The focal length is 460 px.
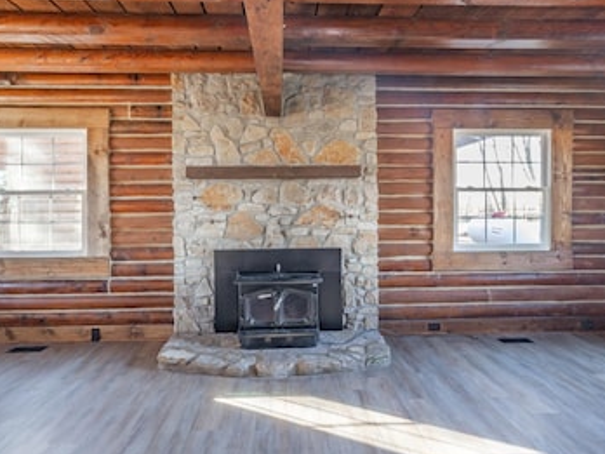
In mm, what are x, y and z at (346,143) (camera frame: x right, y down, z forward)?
(483, -926, 5058)

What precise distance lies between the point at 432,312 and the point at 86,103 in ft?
14.7

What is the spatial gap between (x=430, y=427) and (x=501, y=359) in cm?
168

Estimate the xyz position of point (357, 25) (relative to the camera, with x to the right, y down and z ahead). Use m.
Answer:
(0.42, -1.57, 3.53)

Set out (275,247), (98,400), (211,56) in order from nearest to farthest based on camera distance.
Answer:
1. (98,400)
2. (211,56)
3. (275,247)

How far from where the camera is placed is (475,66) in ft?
14.6

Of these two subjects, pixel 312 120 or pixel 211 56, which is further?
pixel 312 120

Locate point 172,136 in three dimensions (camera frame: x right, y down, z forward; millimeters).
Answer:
(-1421, -999, 5016)

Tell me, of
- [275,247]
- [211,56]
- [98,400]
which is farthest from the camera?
[275,247]

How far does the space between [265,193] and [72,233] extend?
7.21 ft

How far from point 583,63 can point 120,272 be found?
5.21 metres

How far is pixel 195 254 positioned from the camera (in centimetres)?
500

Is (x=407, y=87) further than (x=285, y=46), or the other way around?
(x=407, y=87)

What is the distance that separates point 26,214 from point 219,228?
215 cm

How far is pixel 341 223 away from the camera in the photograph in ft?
16.7

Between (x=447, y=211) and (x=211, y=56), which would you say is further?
(x=447, y=211)

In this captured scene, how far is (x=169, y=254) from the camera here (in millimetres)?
5143

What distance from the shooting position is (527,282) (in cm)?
535

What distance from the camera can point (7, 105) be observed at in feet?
16.2

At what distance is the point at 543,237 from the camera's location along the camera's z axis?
538cm

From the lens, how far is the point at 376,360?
4.29 meters

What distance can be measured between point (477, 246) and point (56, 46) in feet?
15.7

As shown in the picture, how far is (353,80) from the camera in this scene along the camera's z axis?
199 inches
